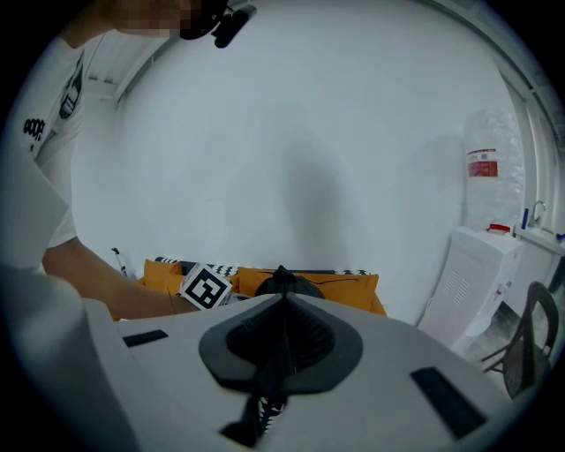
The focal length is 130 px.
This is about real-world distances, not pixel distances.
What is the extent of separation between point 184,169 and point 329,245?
0.94 m

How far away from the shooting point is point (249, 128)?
0.54 metres

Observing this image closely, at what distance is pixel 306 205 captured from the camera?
568 mm

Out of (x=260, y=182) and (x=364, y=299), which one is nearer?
(x=364, y=299)

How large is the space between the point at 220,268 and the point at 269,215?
45.7 cm

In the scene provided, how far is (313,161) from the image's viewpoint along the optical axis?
0.52m

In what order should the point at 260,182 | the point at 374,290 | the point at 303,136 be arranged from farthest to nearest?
1. the point at 260,182
2. the point at 303,136
3. the point at 374,290

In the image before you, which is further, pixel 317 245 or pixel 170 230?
pixel 170 230

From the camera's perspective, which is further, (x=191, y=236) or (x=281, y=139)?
(x=191, y=236)

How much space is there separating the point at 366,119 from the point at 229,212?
776mm

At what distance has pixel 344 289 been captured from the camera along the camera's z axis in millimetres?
440

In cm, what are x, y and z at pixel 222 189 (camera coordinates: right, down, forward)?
(-31.8, -19.6, 64.7)

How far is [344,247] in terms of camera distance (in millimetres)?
569

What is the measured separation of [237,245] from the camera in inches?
27.85

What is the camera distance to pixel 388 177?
17.80 inches

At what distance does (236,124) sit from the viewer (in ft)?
1.80

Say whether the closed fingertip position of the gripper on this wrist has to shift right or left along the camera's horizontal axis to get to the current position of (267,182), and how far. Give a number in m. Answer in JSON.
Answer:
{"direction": "left", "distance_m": 0.070}

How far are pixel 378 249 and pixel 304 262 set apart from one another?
1.159ft

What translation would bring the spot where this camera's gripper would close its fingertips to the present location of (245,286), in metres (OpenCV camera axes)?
(-0.177, 0.234, 0.494)

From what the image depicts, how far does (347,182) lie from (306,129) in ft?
0.92

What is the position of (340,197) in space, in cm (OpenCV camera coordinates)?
(23.3, -12.4, 52.4)

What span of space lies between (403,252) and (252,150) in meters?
0.86

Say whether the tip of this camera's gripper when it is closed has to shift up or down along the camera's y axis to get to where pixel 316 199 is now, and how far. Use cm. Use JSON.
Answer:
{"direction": "up", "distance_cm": 17.2}

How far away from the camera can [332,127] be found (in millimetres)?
461

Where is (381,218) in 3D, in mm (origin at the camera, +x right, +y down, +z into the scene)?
(418, -37, 498)

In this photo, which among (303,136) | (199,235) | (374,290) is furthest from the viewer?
(199,235)

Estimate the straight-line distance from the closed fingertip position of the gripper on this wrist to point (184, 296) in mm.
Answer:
174
